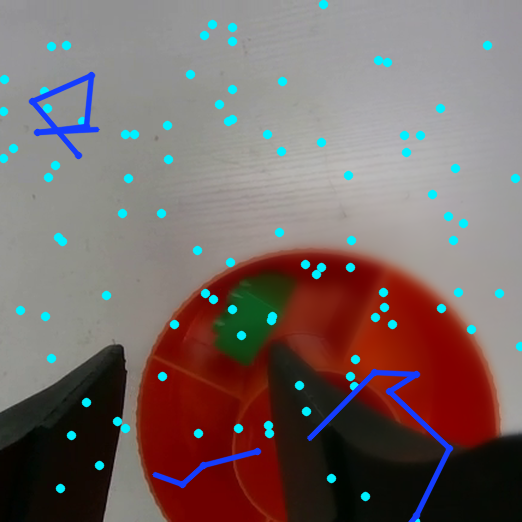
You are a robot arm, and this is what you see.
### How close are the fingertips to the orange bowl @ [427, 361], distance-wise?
0.15 m

